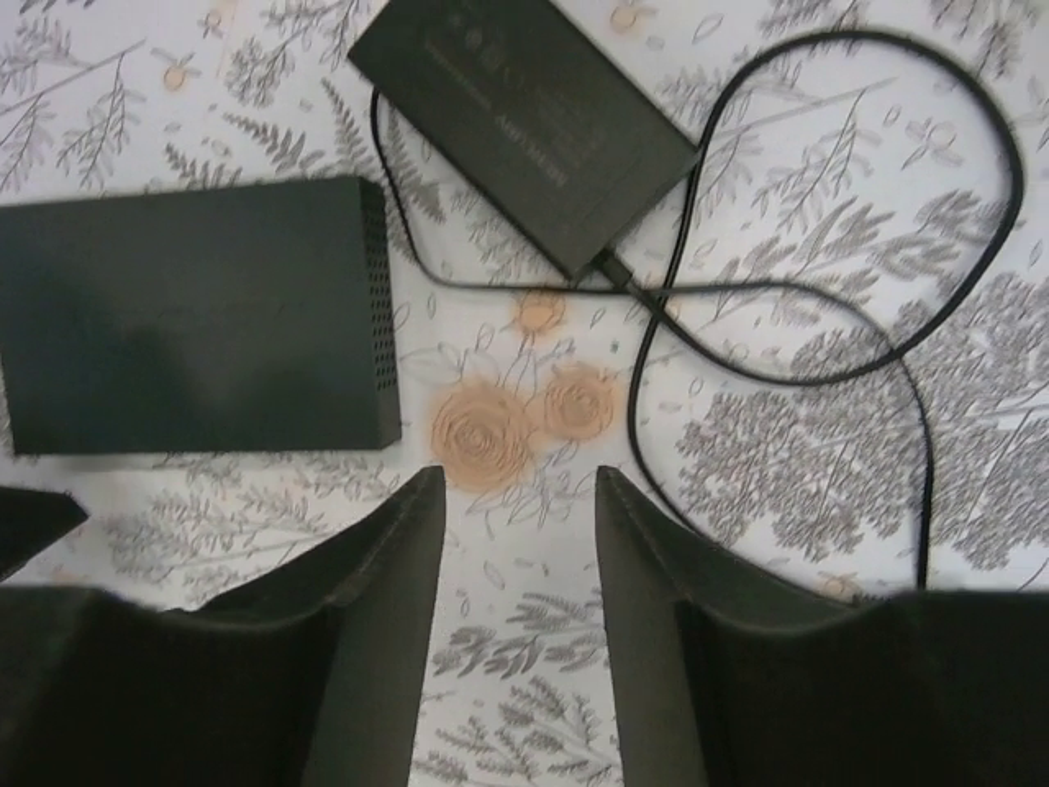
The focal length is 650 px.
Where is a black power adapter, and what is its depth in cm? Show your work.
Pixel: (500, 81)
Opposite edges: (458, 168), (587, 39)
Size in pixels = sqrt((587 - 458)**2 + (168 - 39)**2) = 182 px
True size ~ 5.5 cm
Distance from the camera = focal length * true size / size in pixels = 650 * 5.5 / 182 = 19.6 cm
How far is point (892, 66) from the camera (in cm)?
21.5
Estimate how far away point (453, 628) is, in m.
0.270
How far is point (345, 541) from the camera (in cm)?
9.8
